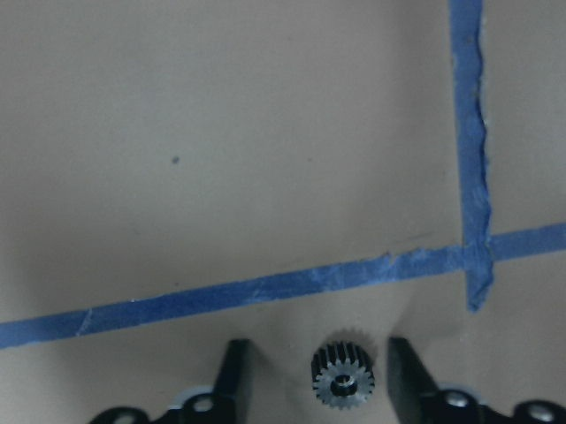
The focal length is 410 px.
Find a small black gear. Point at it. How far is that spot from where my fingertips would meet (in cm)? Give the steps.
Where the fingertips would meet: pixel (317, 360), depth ≈ 16.0 cm
Small black gear: pixel (340, 366), depth ≈ 14.3 cm
Ahead = object depth - fingertip depth = 14.3 - 16.0 = -1.7 cm
Right of the fingertips ≈ 0.7 cm
Down from the fingertips ≈ -0.4 cm
Straight-line distance = √(ahead² + right² + down²) = √((-1.7)² + 0.7² + (-0.4)²) = 1.9 cm
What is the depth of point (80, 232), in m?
0.138
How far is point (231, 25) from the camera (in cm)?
11.9
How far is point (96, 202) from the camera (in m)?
0.135
